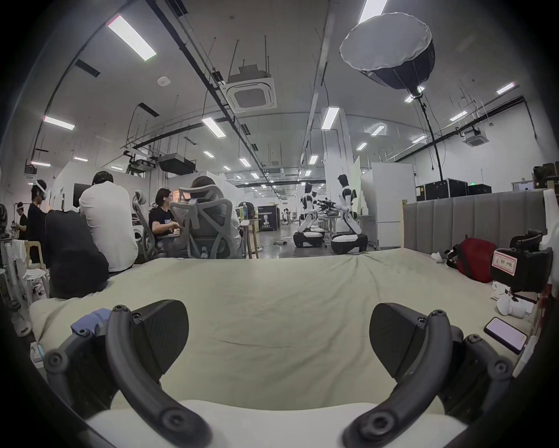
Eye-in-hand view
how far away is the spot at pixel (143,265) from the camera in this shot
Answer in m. I'd estimate 0.88 m.
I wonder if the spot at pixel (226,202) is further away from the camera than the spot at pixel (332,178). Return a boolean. False
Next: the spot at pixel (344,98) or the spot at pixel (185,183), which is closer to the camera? The closer one is the spot at pixel (344,98).
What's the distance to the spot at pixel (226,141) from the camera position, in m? The camera is 6.28 m from the spot at pixel (226,141).
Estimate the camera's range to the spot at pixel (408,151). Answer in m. 5.71 m.
